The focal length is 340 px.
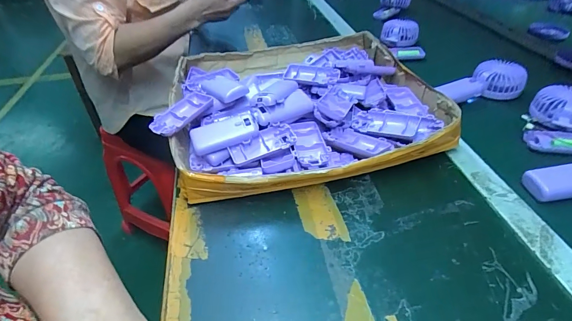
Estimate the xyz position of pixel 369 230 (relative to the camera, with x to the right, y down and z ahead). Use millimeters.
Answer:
(100, 84, 400)

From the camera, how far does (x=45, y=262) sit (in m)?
0.24

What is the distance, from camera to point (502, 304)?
330 mm

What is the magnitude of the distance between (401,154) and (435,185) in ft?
0.22

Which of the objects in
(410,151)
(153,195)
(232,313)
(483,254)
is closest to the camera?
(232,313)

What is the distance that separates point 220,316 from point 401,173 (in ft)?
1.01

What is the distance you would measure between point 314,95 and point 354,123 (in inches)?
4.27

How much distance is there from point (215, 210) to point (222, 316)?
142 millimetres

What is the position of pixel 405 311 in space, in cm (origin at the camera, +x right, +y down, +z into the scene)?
(11.6, 14.7, 32.7)

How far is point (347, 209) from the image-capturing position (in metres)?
0.43

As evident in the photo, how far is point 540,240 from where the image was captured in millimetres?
381

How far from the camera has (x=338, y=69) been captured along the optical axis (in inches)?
23.84

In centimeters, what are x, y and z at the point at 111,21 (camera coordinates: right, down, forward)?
(-35.5, -28.3, 68.4)

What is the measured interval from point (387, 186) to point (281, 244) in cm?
17.3

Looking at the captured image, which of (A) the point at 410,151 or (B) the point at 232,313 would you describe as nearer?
(B) the point at 232,313

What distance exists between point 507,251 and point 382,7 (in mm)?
930

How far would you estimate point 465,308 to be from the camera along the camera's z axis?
0.33m

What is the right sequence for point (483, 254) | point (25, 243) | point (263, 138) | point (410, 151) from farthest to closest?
1. point (263, 138)
2. point (410, 151)
3. point (483, 254)
4. point (25, 243)

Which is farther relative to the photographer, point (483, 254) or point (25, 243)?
point (483, 254)

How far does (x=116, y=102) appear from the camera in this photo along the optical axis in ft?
2.92

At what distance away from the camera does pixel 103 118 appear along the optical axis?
960 millimetres

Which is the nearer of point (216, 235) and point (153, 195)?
point (216, 235)

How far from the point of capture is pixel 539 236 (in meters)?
0.39
